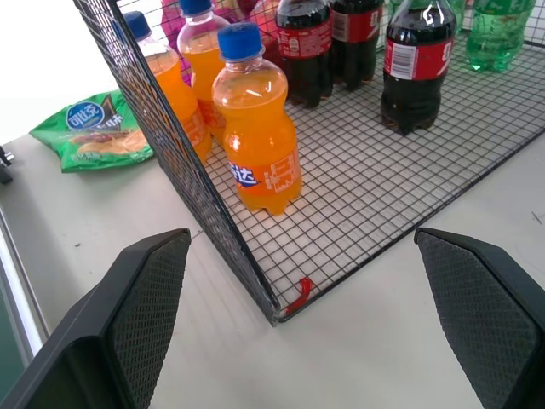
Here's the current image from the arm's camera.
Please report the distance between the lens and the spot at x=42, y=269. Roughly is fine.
32 cm, roughly.
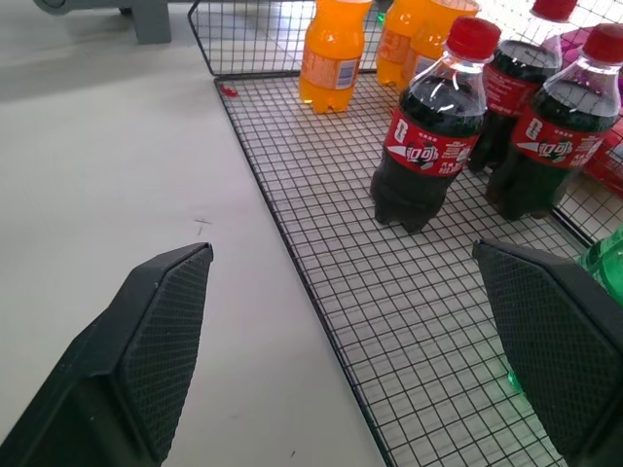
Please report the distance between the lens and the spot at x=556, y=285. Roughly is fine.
7 cm, roughly.
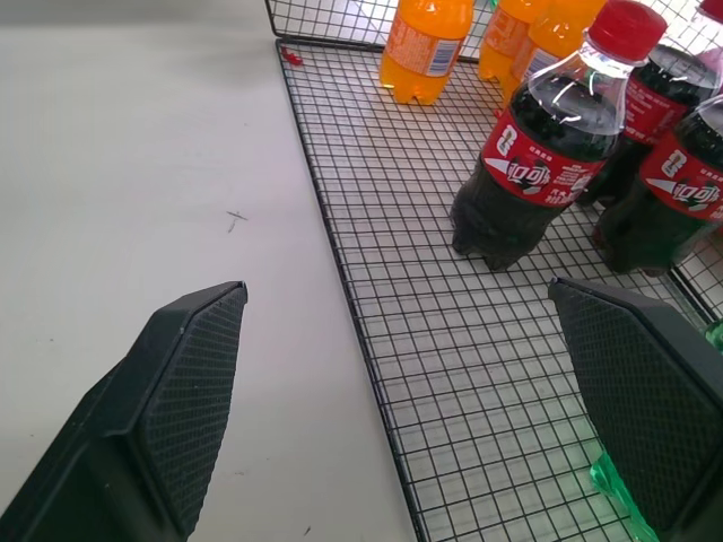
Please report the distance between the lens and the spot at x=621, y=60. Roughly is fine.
20 cm, roughly.
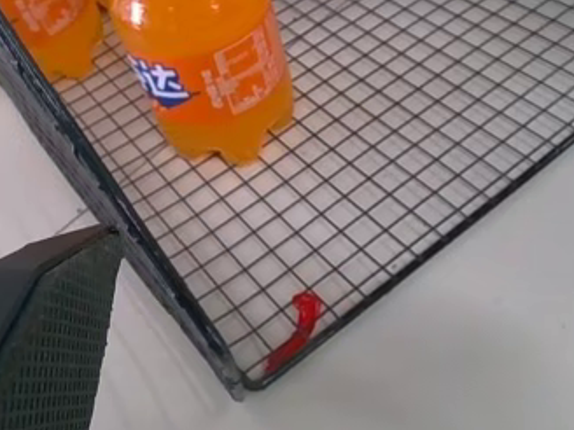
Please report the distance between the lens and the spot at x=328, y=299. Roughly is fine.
25 cm, roughly.
